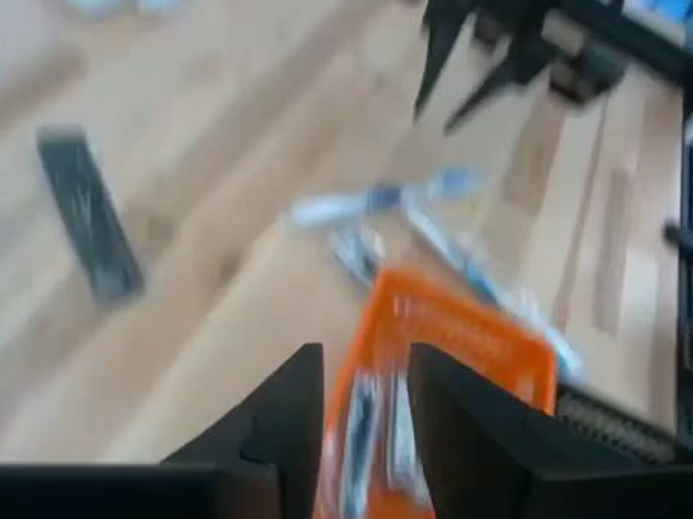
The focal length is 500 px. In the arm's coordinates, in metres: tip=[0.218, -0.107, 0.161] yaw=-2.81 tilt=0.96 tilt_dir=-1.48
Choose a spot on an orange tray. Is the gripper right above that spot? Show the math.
Orange tray: pixel (414, 313)
Spot straight below the gripper: (237, 496)
Offset right in the image ≈ 0.089 m
Offset up in the image ≈ 0.099 m
Image right, in the arm's axes = (cos(yaw), sin(yaw)) = (cos(-2.81), sin(-2.81)) = (-0.946, -0.326)
Image up, in the arm's axes = (-sin(yaw), cos(yaw)) = (0.326, -0.946)
Move = offset right × image right + offset up × image up = 0.089 × (-0.946, -0.326) + 0.099 × (0.326, -0.946) = (-0.052, -0.123) m
Goal = tip + move = (0.218, -0.107) + (-0.052, -0.123) = (0.166, -0.230) m
Length of the move = √((-0.052)² + (-0.123)²) = 0.134 m
Lined up (within 0.02 m)? 0.134 ≥ 0.02, so no
